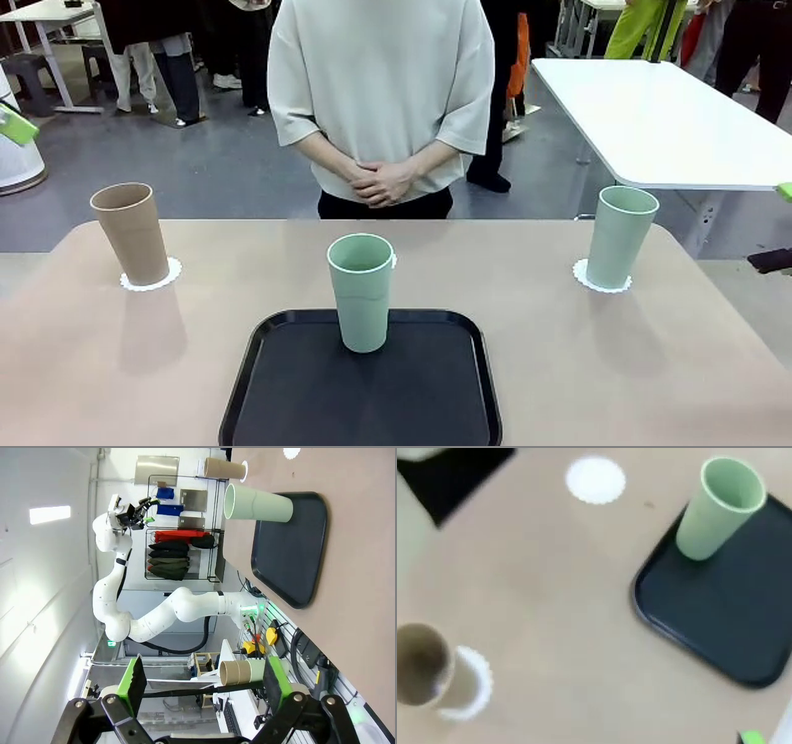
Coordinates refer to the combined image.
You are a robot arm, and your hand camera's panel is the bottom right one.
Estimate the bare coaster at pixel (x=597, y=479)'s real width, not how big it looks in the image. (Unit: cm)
10.3
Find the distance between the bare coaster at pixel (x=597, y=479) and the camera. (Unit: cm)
58.9
